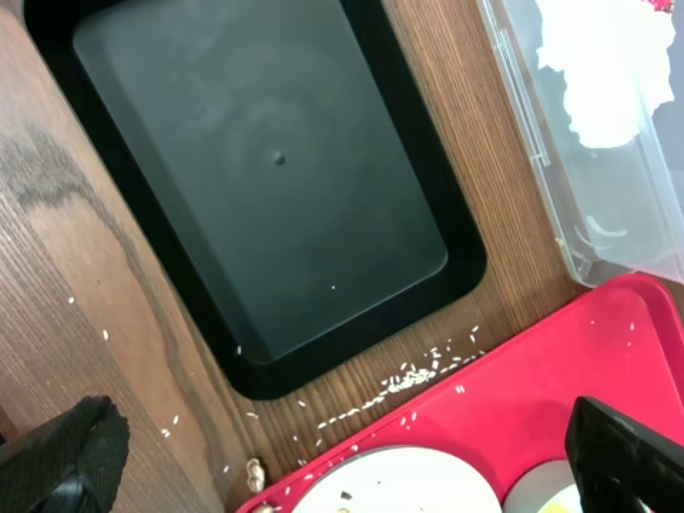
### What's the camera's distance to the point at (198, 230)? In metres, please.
Approximately 0.307 m.

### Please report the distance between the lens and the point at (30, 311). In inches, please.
Approximately 11.6 in.

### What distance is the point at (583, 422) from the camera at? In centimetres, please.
Approximately 8.8 cm.

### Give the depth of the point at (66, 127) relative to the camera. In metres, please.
Approximately 0.287 m.

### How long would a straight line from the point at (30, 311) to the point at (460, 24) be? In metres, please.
Approximately 0.349 m.

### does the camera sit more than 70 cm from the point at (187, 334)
No.

